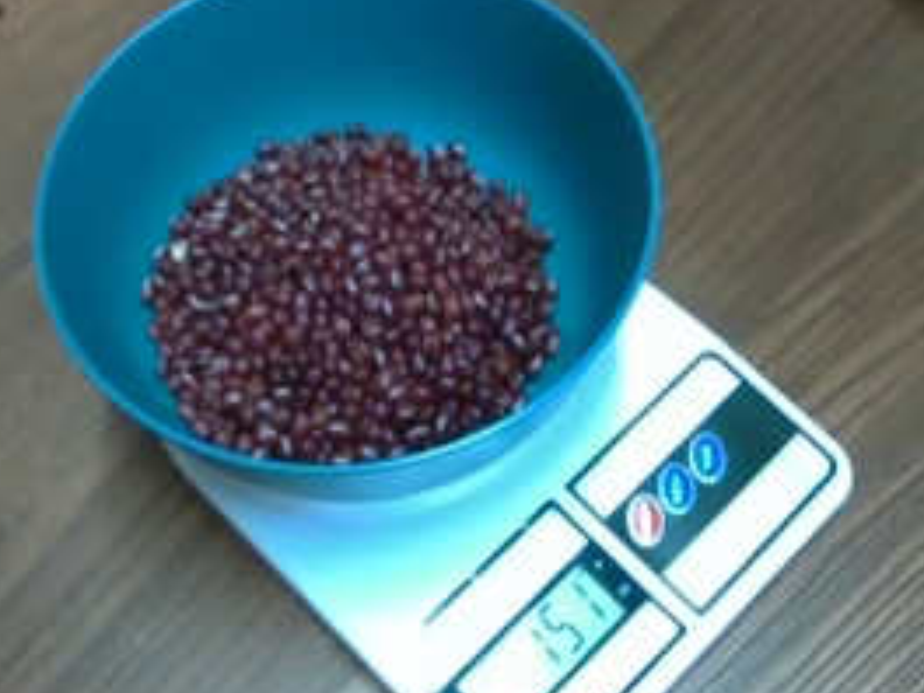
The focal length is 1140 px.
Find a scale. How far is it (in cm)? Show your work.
Location: (526, 589)
Edge pixels: (348, 643), (680, 311)
Span in the image = √((680 - 348)² + (643 - 311)²) = 470 px
Actual span ≈ 14.9 cm
Depth = focal length · actual span / span in the image = 1140 · 14.9 / 470 = 36.1 cm
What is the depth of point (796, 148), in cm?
42.3
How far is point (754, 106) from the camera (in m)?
0.432
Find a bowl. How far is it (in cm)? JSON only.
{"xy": [393, 43], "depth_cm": 35.6}
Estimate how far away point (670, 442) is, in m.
0.353
